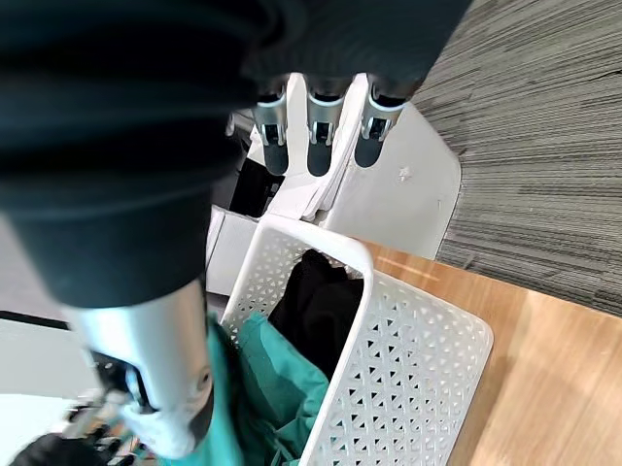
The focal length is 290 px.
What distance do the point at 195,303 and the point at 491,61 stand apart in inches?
54.79

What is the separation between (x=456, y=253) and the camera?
3.086 ft

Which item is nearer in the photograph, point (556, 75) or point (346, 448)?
point (346, 448)

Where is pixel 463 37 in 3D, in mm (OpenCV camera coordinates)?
(680, -880, 1239)

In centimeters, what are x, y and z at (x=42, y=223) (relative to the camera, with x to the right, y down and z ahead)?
(-4.4, -0.3, 4.9)

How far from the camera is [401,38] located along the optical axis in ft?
0.197

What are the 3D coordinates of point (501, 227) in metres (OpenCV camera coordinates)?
(0.570, -0.048, 0.840)

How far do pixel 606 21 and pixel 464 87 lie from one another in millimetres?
438

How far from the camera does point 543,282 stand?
708 mm

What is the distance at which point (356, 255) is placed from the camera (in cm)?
21.6

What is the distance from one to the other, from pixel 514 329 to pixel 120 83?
1.000 ft

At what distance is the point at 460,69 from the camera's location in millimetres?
1192

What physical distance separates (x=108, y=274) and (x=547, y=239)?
0.937 meters

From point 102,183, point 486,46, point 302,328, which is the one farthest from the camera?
point 486,46

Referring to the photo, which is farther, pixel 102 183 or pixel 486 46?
pixel 486 46

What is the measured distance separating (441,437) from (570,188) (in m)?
0.785

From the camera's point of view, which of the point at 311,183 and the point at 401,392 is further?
the point at 311,183

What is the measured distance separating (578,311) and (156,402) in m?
0.269

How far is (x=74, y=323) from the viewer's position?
0.067 metres

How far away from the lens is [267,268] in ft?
1.509

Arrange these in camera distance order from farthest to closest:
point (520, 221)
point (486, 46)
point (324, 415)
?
point (486, 46)
point (520, 221)
point (324, 415)

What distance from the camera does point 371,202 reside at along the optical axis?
2.759 ft

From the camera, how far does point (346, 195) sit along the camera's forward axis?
0.798m
